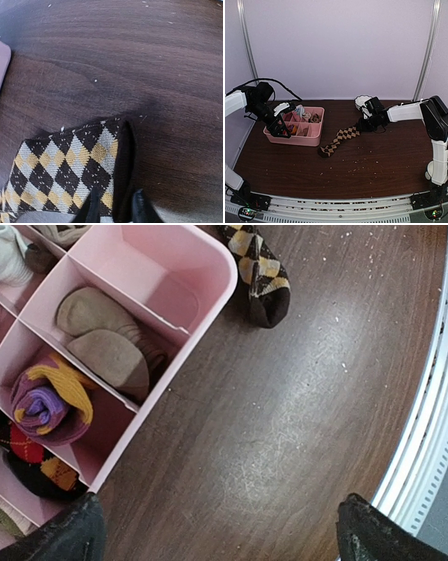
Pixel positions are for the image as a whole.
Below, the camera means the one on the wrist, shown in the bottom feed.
In the left-right direction, the metal rail located at [439, 376] is displaced from the claw by 0.311 m right.
Looking down the gripper's axis, the fingertips are behind the metal rail located at [439, 376] by 0.229 m.
